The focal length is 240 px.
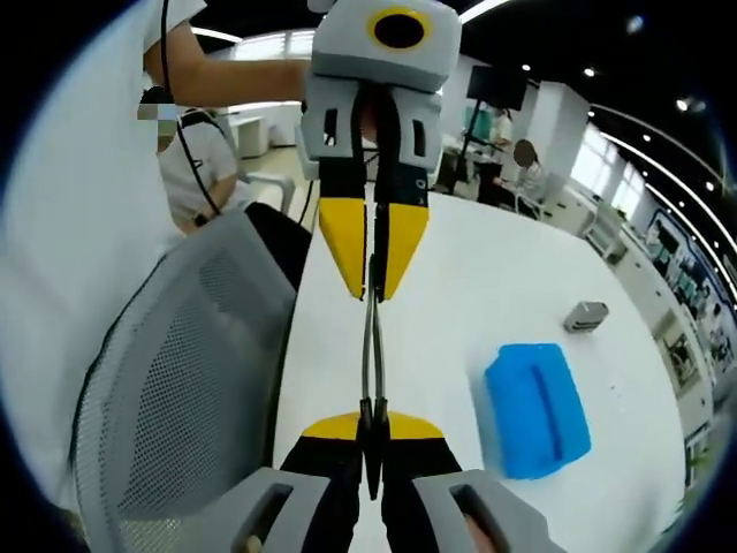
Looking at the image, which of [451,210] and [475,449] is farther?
[451,210]

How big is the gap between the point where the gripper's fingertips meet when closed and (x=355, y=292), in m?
0.066

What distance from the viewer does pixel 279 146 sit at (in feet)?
12.039

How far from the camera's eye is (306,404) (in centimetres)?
23.4

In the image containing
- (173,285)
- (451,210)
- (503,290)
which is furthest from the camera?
(451,210)

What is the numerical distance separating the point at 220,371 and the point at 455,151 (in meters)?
2.184

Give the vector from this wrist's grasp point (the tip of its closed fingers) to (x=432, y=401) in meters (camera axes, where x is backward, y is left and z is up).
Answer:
(-0.131, -0.066, -0.061)

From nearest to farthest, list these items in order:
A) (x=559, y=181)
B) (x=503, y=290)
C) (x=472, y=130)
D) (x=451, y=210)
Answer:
1. (x=503, y=290)
2. (x=451, y=210)
3. (x=472, y=130)
4. (x=559, y=181)

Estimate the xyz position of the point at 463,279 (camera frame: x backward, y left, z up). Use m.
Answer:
(-0.419, -0.166, 0.028)

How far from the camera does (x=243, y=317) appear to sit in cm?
25.7

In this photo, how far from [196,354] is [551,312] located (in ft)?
1.884

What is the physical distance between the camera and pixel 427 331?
328mm

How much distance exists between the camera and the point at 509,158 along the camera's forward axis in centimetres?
192.1

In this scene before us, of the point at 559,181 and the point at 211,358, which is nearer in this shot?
the point at 211,358

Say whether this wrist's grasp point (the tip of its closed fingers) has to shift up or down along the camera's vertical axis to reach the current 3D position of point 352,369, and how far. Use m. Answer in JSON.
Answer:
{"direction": "down", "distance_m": 0.024}

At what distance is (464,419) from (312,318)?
0.230 meters

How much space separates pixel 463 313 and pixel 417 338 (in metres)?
0.096

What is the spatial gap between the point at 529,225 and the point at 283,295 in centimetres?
81.2

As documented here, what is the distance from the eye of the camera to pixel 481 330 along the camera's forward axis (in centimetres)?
34.2

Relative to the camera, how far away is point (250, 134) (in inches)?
113.60

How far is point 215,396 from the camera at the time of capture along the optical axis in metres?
0.192

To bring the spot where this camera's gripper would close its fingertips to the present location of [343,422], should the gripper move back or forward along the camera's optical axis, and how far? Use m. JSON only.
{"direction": "back", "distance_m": 0.036}

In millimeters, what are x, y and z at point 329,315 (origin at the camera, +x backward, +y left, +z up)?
(-324, 56, -27)

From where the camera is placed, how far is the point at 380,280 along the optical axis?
112 millimetres

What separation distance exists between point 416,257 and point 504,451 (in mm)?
350

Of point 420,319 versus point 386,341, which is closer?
point 386,341

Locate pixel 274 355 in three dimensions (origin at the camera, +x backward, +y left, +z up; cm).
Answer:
(-28.2, 12.1, -7.6)
